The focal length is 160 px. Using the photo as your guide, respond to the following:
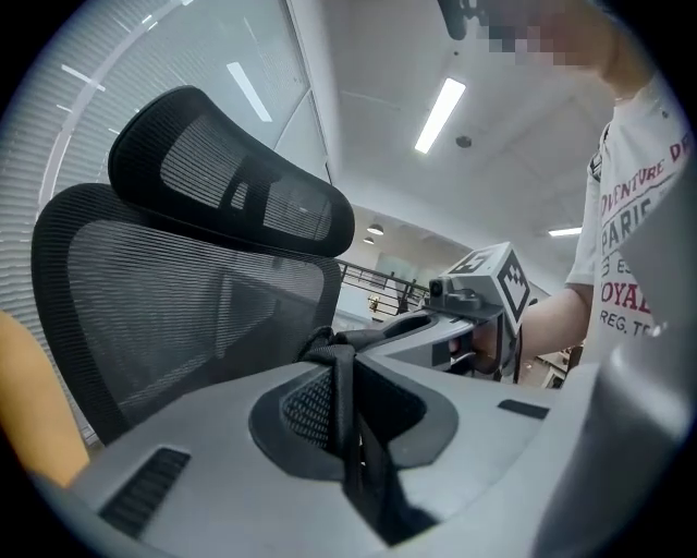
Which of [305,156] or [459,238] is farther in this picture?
[459,238]

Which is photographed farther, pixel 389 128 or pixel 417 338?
pixel 389 128

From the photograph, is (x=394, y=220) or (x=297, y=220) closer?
(x=297, y=220)

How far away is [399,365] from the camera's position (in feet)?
0.286

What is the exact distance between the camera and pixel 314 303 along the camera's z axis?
0.381 m

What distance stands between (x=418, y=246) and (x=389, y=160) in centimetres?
246.8

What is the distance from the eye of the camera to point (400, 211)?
2982mm

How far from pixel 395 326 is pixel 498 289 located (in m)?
0.100

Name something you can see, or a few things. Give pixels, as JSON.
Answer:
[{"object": "black strap", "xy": [345, 407]}]

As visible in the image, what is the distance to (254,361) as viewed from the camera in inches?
9.93

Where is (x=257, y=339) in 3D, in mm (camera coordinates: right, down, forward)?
(-159, 110, 257)

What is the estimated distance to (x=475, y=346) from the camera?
0.415 ft

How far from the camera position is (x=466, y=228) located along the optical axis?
2.887m

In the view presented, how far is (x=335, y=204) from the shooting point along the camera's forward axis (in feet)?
0.978

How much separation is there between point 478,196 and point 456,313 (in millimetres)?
3799

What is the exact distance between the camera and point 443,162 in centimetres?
224.7

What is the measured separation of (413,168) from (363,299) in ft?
9.250

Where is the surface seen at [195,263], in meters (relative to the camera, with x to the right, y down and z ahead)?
(-0.198, -0.018, 0.168)
